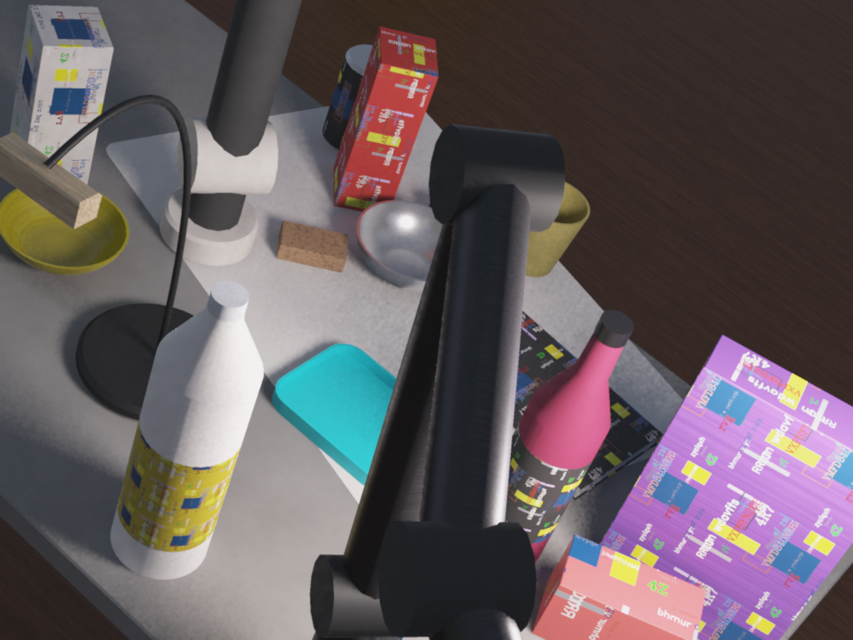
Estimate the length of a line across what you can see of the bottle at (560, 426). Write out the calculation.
Physical span ≈ 7.4 cm
Edge pixels: (526, 408), (598, 447)
Span in the image = √((598 − 526)² + (447 − 408)²) = 82 px
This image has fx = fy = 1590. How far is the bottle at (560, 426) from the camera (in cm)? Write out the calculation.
Depth = focal length × physical span ÷ span in the image = 1590 × 7.4 ÷ 82 = 143.5 cm
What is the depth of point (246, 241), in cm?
171.0
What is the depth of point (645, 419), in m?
1.712
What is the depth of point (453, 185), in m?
1.020
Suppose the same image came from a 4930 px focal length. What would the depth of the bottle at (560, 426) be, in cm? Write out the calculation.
Depth = focal length × physical span ÷ span in the image = 4930 × 7.4 ÷ 82 = 444.9 cm
